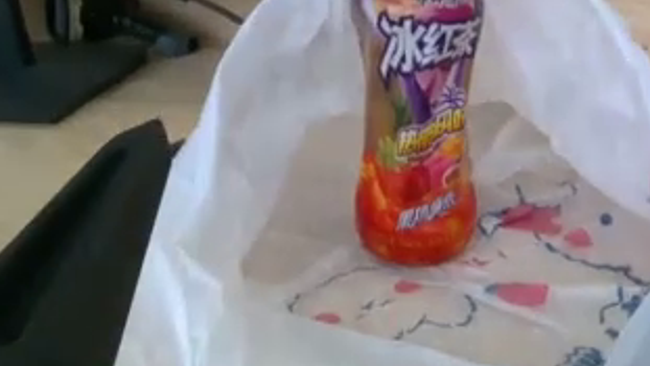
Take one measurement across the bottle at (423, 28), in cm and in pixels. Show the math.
Physical size ≈ 5.5 cm
Edges: (358, 28), (481, 28)
Size in pixels = 481 - 358 = 123 px
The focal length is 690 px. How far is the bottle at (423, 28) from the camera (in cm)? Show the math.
Depth = focal length · physical size / size in pixels = 690 · 5.5 / 123 = 30.9 cm
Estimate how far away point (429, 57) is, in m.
0.305
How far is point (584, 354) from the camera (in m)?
0.306
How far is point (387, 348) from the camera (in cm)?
30.7
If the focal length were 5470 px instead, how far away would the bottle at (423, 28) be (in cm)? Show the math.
Depth = focal length · physical size / size in pixels = 5470 · 5.5 / 123 = 244.6 cm
